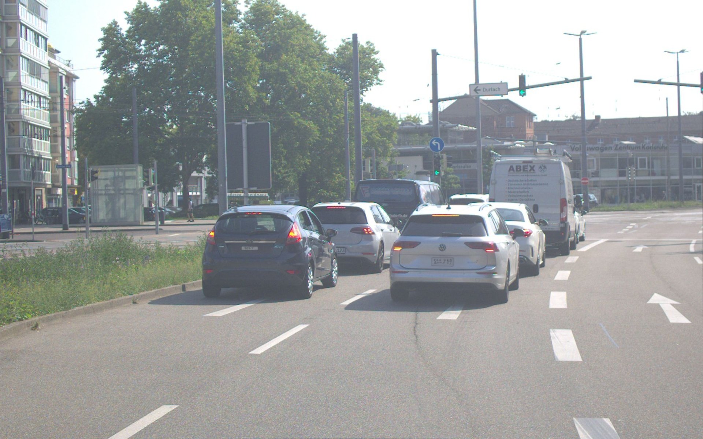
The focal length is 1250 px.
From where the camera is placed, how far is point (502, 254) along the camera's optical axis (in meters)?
17.7

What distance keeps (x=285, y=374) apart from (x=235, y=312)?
5823 mm

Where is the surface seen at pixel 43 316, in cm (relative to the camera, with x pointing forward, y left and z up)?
(1482, 361, -120)

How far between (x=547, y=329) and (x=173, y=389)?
6.09 metres

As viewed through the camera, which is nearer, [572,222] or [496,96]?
[572,222]

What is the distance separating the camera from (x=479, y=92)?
4871 cm

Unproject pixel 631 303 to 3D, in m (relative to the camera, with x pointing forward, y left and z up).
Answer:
(18.87, -4.24, -1.32)

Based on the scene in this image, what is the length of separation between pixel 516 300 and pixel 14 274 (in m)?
7.14

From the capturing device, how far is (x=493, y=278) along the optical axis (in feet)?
57.9

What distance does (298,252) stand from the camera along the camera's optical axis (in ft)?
61.8

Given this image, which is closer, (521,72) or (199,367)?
(199,367)

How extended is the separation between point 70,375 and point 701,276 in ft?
55.3

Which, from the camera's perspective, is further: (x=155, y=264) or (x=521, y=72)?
(x=521, y=72)

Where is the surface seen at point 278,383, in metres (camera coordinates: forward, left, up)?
(10.45, 0.59, -1.39)

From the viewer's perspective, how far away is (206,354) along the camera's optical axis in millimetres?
12292

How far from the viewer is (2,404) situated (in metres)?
9.41

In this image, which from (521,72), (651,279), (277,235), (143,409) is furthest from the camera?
(521,72)

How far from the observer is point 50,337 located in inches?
546

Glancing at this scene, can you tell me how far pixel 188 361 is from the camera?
11.6 metres

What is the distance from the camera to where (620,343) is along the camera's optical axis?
13.6 meters

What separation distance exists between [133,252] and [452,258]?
7435mm

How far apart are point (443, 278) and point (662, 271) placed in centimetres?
995

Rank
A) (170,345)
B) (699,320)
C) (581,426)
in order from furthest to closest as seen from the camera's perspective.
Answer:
(699,320) > (170,345) > (581,426)
